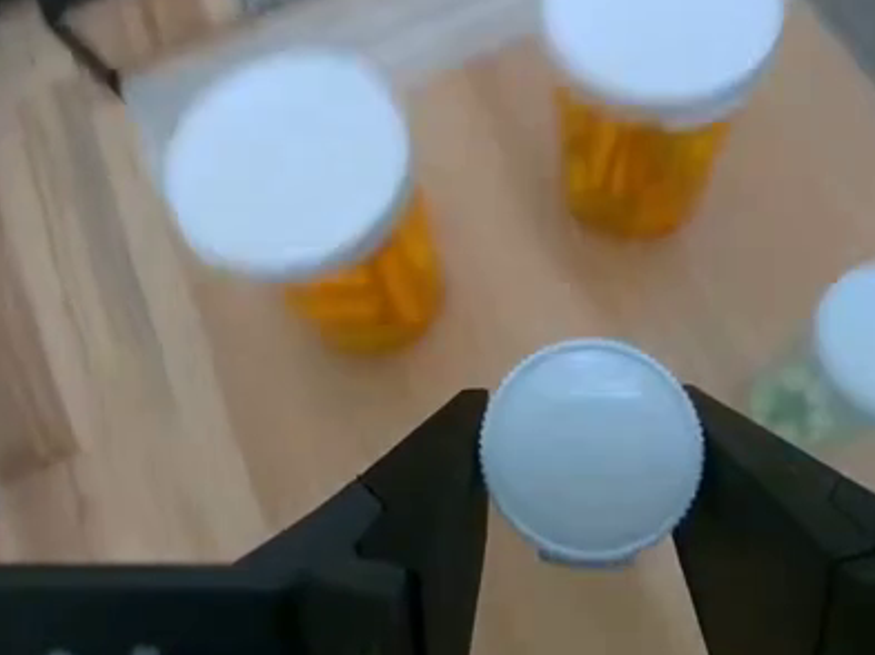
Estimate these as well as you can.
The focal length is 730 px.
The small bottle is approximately 2.6 centimetres in width.
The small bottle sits 8.5 centimetres from the camera.
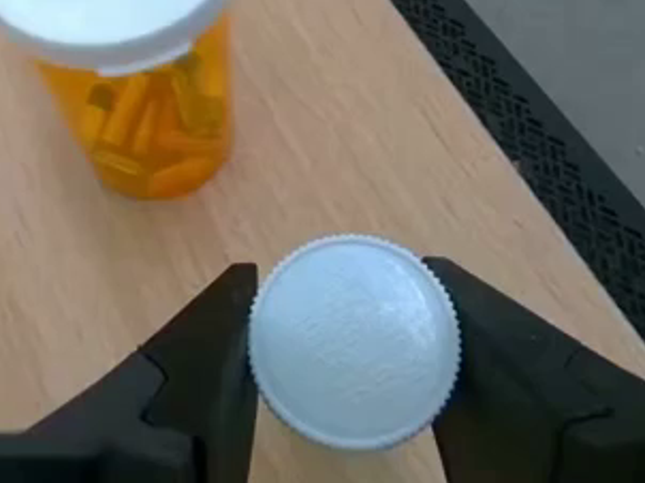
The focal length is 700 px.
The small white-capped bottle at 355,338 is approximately 2.6 centimetres in width.
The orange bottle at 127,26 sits 10.8 centimetres from the camera.
